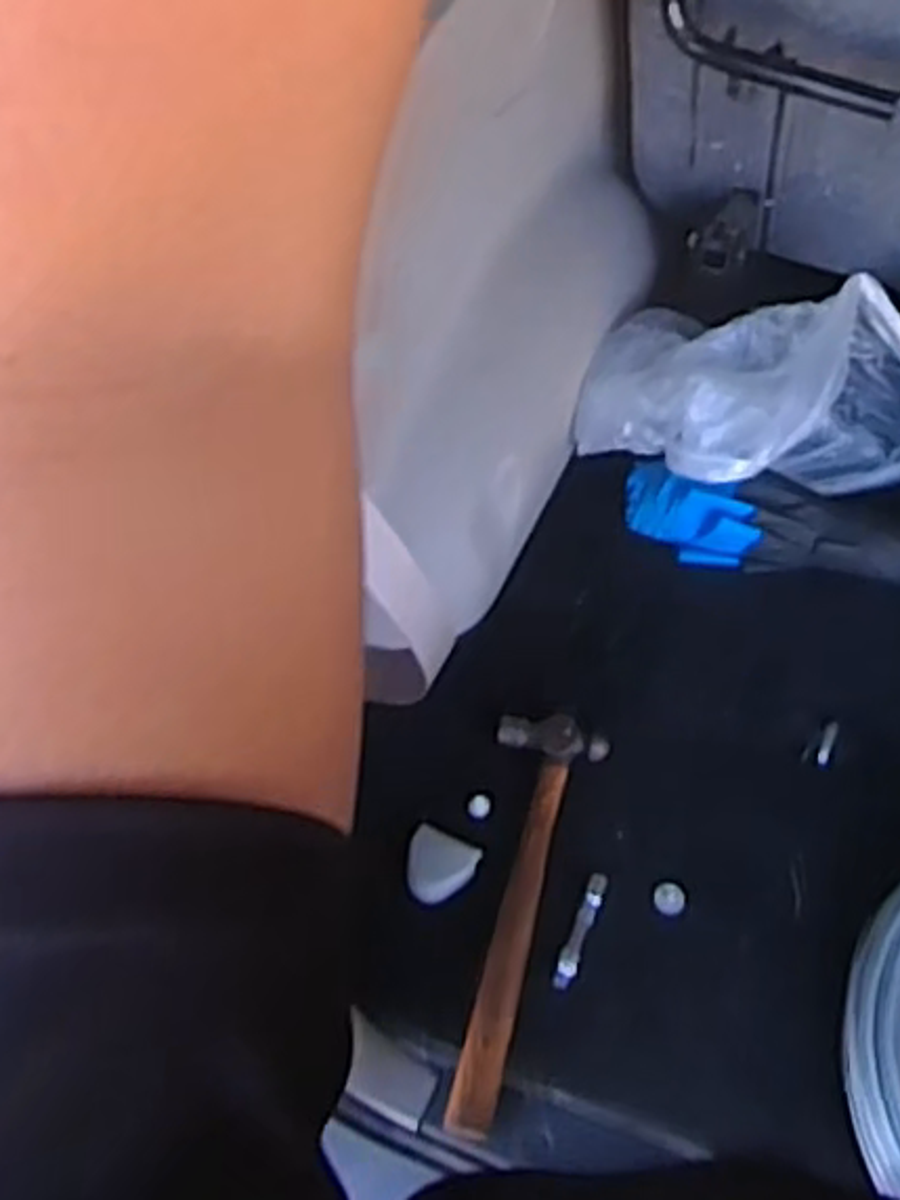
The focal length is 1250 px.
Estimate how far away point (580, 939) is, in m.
1.00
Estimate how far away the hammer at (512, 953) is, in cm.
99.5
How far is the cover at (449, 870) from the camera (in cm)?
103.2
